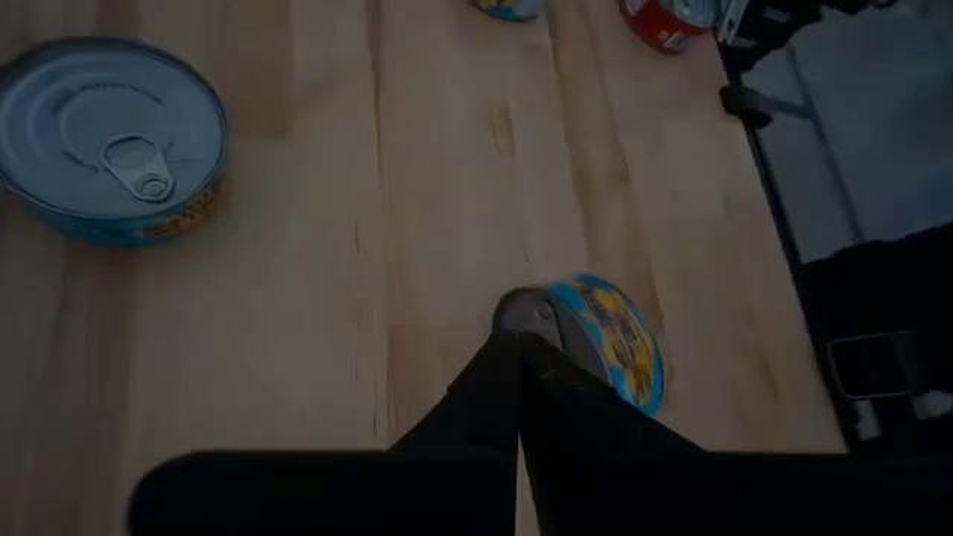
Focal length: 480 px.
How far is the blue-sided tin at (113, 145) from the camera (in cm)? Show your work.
Physical size ≈ 8.9 cm
Edge pixels: (113, 39), (113, 244)
Size in the image = 244 − 39 = 205 px
Depth = focal length × physical size / size in the image = 480 × 8.9 / 205 = 20.8 cm
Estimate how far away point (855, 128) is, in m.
2.351
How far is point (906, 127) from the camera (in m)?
2.563
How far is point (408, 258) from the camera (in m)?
0.264
